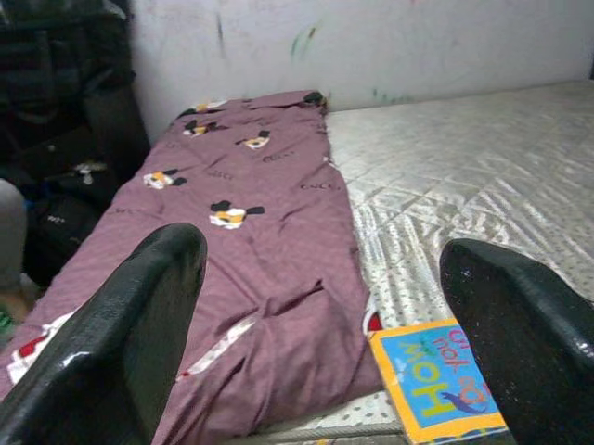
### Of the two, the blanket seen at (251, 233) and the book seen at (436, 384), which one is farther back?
Of the blanket seen at (251, 233) and the book seen at (436, 384), the one sitting further away is the blanket.

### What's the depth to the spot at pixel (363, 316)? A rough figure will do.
The estimated depth of the spot at pixel (363, 316) from the camera is 0.55 meters.

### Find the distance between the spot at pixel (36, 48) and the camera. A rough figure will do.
The distance between the lens and the spot at pixel (36, 48) is 1.07 meters.

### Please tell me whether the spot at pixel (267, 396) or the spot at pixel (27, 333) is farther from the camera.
Comparing how far the spot at pixel (267, 396) and the spot at pixel (27, 333) are from the camera, the farther is the spot at pixel (27, 333).

